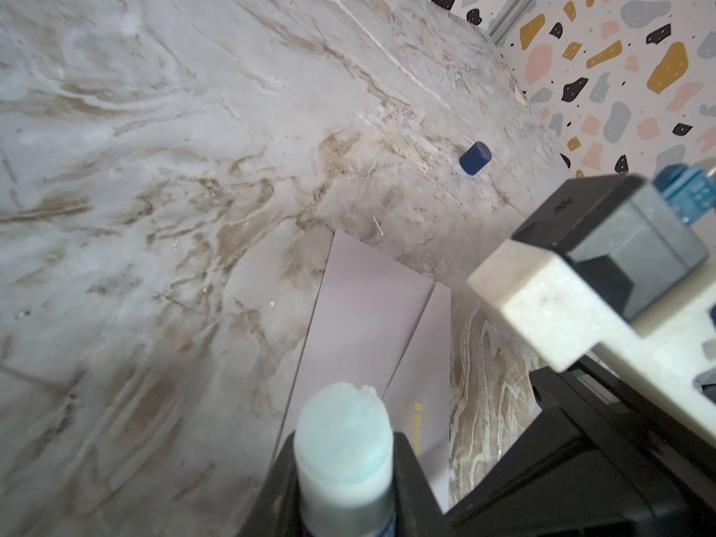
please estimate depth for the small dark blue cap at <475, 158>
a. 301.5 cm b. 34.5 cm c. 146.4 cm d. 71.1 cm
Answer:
b
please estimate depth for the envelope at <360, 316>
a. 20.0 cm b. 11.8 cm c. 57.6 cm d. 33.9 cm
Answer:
a
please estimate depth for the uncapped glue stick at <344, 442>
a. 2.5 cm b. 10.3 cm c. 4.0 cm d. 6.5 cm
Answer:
d
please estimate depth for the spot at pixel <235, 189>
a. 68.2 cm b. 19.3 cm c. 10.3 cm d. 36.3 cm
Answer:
b
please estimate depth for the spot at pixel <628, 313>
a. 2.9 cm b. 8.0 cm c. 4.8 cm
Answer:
b
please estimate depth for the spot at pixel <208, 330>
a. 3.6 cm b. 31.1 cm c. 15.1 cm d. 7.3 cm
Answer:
c
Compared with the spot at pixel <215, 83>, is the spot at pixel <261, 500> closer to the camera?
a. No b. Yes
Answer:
b
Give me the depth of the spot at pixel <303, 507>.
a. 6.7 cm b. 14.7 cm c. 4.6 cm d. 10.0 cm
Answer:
a
